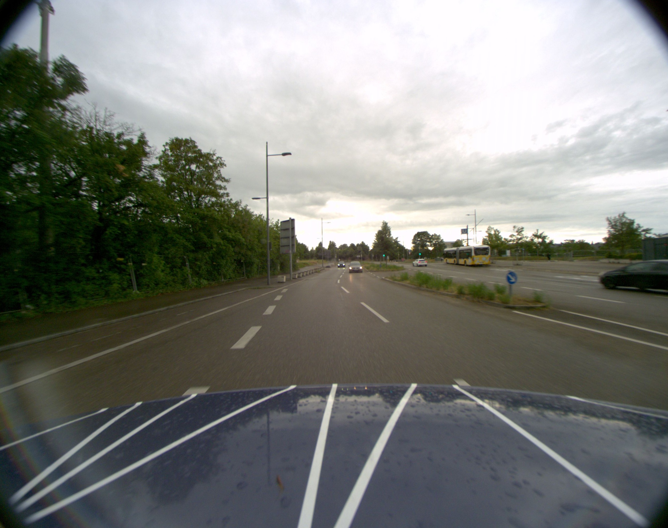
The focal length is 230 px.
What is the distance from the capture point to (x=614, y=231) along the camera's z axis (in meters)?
28.4

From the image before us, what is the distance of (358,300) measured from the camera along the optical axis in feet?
32.4

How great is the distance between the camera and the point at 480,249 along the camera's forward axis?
1419 inches

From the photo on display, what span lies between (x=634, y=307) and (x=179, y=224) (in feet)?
68.3

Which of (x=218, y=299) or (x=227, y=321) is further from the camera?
(x=218, y=299)

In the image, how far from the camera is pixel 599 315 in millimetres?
6484

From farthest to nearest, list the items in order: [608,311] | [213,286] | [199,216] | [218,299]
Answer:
[213,286] → [199,216] → [218,299] → [608,311]

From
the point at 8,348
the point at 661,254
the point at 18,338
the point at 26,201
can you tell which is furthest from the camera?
the point at 661,254

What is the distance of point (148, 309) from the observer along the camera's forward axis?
8.56m

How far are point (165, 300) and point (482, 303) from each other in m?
12.5

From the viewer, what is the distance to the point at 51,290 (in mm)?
7642

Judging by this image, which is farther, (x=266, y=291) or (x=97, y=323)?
(x=266, y=291)

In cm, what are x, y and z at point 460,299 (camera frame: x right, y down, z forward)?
(466, 121, 871)

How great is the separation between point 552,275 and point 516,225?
15734mm

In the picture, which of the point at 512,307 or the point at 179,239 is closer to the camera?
the point at 512,307

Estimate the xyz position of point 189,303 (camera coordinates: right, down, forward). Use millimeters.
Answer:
(-5989, 1520, 9630)

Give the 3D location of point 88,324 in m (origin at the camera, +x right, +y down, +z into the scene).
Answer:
(-6.78, 1.59, 6.44)

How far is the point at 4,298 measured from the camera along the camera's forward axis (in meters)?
6.37

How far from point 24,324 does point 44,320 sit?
1.38 ft

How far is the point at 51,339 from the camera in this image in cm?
521

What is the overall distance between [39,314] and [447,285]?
1437cm

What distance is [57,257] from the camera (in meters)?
7.88

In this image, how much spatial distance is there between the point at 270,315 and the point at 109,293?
6749 mm
